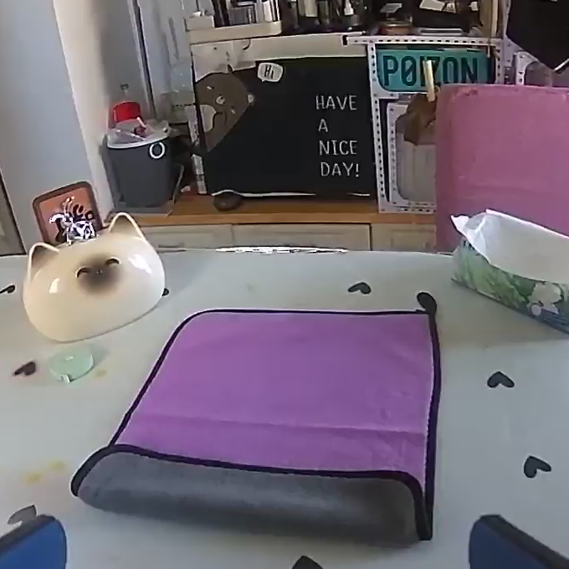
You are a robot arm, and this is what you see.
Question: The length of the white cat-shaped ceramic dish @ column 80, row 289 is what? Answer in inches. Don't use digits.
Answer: seven inches

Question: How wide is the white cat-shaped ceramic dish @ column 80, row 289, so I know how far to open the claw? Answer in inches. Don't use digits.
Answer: four inches

